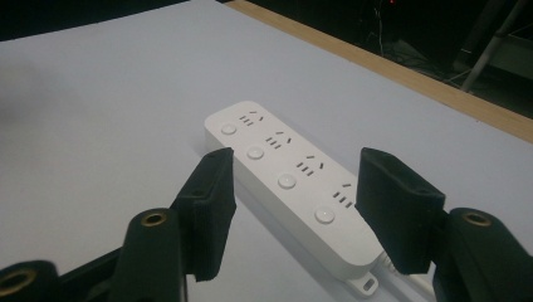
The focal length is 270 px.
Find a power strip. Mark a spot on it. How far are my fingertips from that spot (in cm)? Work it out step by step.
Where the fingertips would meet: pixel (287, 171), depth: about 11.2 cm
Power strip: pixel (302, 185), depth: about 22.3 cm
Ahead = object depth - fingertip depth = 22.3 - 11.2 = 11.1 cm
Right of the fingertips: about 2.1 cm
Down from the fingertips: about 1.9 cm
Total distance = sqrt(ahead^2 + right^2 + down^2) = sqrt(11.1^2 + 2.1^2 + 1.9^2) = 11.5 cm
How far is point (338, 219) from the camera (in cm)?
20.2
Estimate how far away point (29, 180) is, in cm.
25.3
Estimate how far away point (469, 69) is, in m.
1.71
